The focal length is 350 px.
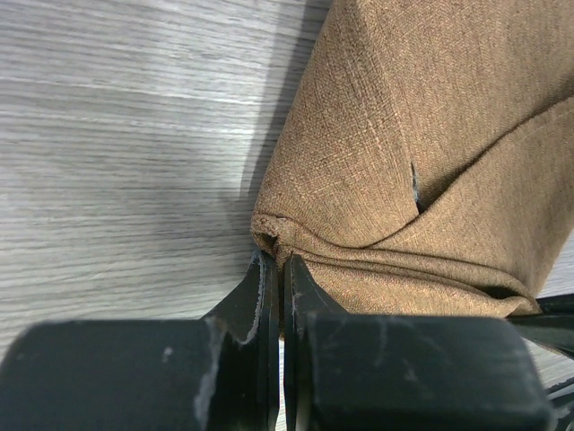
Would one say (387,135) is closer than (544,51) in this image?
Yes

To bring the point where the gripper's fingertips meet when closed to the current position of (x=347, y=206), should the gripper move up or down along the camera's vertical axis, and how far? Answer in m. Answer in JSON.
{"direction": "up", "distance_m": 0.023}

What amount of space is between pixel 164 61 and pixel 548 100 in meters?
0.208

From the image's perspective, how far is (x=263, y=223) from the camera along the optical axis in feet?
0.450

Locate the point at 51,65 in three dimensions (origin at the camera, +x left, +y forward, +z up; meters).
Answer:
(0.070, 0.102, 0.045)

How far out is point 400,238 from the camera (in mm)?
171

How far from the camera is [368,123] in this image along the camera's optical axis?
0.456ft

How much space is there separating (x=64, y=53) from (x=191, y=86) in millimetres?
37

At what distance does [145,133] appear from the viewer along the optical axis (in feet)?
0.390

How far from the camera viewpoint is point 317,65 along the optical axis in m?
0.130

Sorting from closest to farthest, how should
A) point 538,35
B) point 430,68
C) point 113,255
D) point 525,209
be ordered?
1. point 113,255
2. point 430,68
3. point 538,35
4. point 525,209

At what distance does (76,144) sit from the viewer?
0.111 meters

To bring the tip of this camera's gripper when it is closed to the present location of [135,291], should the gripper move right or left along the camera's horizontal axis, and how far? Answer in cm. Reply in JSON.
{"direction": "left", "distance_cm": 5.5}

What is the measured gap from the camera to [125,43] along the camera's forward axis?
108 millimetres

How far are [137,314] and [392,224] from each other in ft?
0.387

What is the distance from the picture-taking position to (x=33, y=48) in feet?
0.326

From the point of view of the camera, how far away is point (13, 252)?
0.114 m

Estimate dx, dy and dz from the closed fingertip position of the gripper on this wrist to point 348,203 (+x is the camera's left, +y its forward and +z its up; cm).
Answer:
(-2.9, 0.0, 2.4)

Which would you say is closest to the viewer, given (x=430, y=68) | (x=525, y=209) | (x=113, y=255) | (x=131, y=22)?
(x=131, y=22)

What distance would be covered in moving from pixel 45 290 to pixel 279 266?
0.083 metres

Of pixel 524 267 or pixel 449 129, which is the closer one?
pixel 449 129

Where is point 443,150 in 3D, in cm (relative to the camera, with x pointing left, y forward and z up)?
(-7.8, 17.5, 3.3)

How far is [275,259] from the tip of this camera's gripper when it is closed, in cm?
0.9

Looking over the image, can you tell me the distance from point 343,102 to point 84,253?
10.9 cm

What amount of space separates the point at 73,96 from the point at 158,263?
64mm

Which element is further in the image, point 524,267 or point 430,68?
point 524,267

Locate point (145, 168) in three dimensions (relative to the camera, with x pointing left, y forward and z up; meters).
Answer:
(0.050, 0.123, 0.017)
